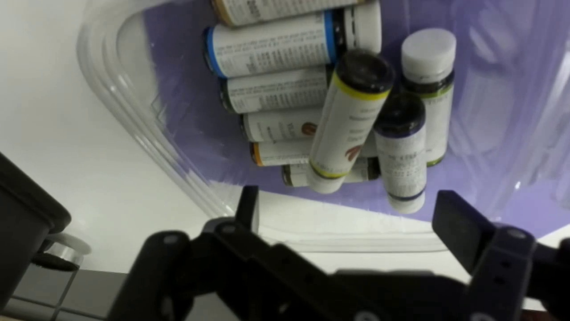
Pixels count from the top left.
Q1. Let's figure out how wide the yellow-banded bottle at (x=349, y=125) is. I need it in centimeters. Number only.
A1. 2.3

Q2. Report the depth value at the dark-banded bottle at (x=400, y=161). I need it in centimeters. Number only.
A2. 16.1

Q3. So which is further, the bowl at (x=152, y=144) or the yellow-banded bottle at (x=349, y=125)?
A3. bowl

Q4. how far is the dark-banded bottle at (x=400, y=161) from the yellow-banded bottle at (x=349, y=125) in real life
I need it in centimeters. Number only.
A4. 4.0

